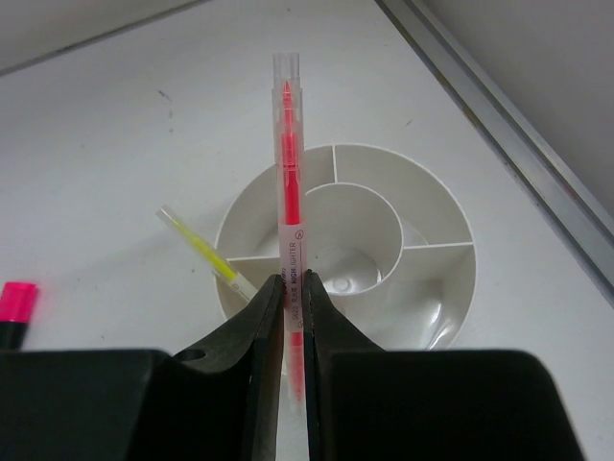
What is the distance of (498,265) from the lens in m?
0.300

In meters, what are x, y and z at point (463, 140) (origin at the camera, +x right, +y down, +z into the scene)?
(0.143, -0.085, 0.349)

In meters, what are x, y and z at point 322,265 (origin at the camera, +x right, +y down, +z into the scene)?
(0.010, 0.024, 0.284)

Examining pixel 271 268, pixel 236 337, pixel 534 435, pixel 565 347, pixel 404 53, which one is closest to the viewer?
pixel 534 435

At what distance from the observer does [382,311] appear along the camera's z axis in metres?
0.276

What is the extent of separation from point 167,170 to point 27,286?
152mm

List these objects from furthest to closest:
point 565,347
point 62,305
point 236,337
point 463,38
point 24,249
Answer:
point 463,38
point 24,249
point 62,305
point 565,347
point 236,337

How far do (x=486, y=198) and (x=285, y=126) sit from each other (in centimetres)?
26.4

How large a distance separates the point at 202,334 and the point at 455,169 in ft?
0.840

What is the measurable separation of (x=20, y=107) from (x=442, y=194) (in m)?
0.455

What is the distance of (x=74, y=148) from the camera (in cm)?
38.3

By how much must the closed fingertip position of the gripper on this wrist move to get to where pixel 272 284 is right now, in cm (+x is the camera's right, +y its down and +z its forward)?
(-0.7, -0.2, -2.3)

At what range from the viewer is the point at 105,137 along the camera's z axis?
15.19 inches

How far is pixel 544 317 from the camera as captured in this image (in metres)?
0.281

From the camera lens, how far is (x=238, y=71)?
0.407m

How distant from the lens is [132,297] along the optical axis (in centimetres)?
31.4

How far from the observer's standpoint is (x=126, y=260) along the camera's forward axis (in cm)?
32.8

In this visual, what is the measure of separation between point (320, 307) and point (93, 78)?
44.6 cm

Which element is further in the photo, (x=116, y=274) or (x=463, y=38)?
(x=463, y=38)

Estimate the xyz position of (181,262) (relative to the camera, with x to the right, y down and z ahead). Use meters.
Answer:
(-0.108, 0.025, 0.323)

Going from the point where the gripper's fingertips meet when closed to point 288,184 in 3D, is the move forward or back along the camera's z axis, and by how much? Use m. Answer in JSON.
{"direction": "back", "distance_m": 0.027}

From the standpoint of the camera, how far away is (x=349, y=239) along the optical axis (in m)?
0.257

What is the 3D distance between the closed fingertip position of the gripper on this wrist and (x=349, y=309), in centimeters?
6.2

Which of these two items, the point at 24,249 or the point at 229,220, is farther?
the point at 24,249

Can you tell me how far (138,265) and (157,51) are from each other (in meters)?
0.260

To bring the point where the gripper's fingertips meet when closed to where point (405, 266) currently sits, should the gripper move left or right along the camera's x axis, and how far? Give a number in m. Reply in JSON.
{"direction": "right", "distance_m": 0.066}
